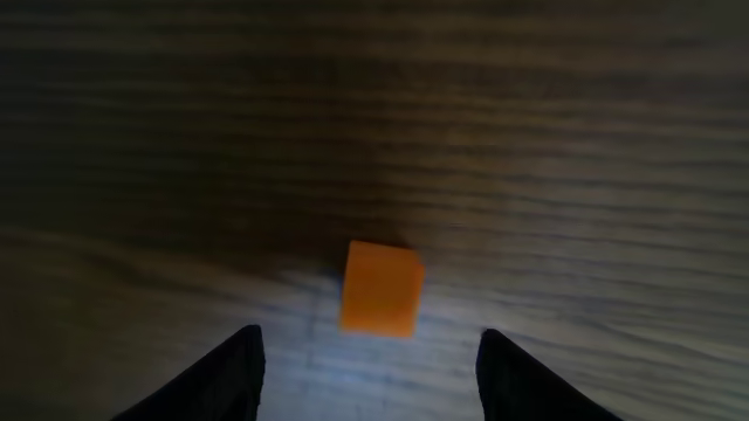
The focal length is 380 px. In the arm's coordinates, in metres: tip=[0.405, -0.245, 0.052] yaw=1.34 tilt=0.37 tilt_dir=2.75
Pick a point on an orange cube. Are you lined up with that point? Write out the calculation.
Orange cube: at (383, 268)
Spot straight below the gripper: (363, 302)
Gap right in the picture ≈ 0.006 m
Gap up in the picture ≈ 0.013 m
Picture right, in the arm's axes = (cos(yaw), sin(yaw)) = (cos(1.34), sin(1.34)) = (0.229, 0.973)
Picture up, in the arm's axes = (-sin(yaw), cos(yaw)) = (-0.973, 0.229)
Move = gap right * picture right + gap up * picture up = 0.006 * (0.229, 0.973) + 0.013 * (-0.973, 0.229) = (-0.011, 0.009) m
Goal = tip + move = (0.405, -0.245) + (-0.011, 0.009) = (0.394, -0.236) m
Distance to move = sqrt((-0.011)^2 + 0.009^2) = 0.014 m
Lined up (within 0.02 m)? 0.014 < 0.02, so yes
